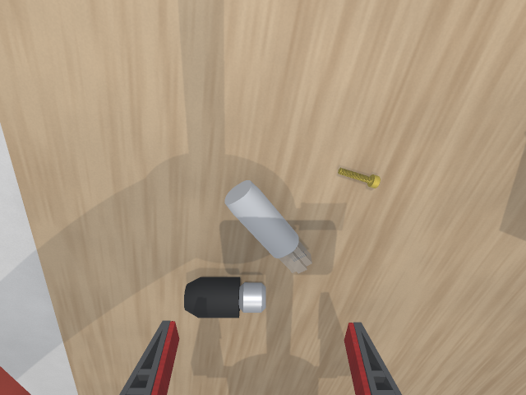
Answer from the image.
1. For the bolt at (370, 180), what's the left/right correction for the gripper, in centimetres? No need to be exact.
Right: 5 cm
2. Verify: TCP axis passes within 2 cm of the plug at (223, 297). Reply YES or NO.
NO
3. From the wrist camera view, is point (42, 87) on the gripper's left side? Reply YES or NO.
YES
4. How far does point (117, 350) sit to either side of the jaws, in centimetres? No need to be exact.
Left: 10 cm
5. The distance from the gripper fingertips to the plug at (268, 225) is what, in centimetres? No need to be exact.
5 cm
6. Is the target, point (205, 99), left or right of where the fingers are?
Left
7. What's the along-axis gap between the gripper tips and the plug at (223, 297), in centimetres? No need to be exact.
4 cm
